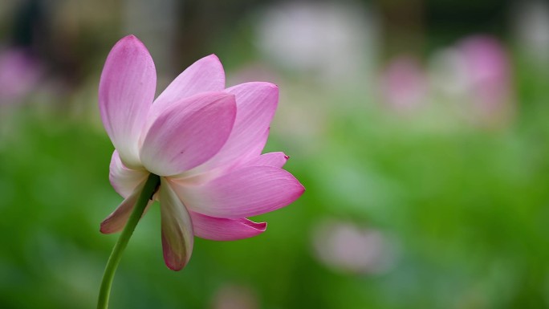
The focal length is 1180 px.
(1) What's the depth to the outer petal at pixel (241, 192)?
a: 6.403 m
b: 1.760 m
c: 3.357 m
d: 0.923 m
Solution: d
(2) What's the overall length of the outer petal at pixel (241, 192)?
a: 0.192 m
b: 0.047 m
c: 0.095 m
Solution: c
